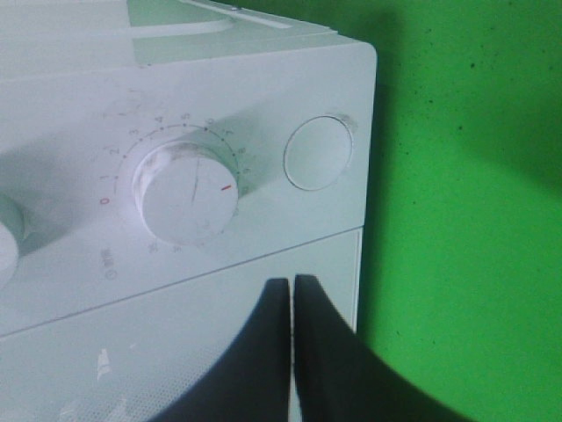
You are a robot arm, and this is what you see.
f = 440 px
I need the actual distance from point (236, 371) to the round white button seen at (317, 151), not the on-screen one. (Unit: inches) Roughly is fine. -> 5
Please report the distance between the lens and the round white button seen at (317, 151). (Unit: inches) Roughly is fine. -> 8
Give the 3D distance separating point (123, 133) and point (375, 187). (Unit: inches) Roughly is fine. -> 5
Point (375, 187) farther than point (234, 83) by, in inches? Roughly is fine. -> 3
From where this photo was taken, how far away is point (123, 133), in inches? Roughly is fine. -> 6
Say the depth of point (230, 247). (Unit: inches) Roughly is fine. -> 8
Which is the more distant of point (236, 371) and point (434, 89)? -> point (434, 89)
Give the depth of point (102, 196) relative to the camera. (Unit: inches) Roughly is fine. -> 6
